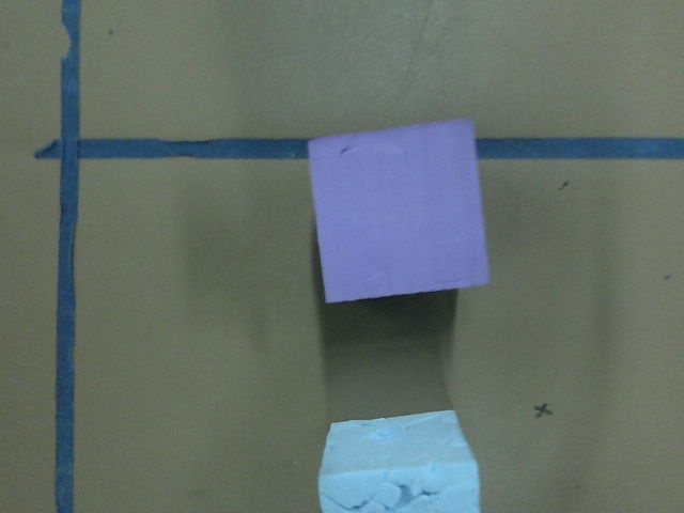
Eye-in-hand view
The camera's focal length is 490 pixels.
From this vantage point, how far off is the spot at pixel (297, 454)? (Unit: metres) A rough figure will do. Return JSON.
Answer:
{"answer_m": 0.24}
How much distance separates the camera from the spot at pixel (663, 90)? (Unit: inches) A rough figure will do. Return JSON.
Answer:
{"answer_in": 9}
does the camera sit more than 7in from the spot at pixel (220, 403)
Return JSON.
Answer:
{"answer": true}
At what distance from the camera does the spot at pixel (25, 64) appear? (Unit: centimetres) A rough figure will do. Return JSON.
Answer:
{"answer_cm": 25}
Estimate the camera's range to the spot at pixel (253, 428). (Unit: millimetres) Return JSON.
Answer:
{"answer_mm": 243}
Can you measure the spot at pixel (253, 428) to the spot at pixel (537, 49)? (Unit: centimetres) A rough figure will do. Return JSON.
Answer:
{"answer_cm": 23}
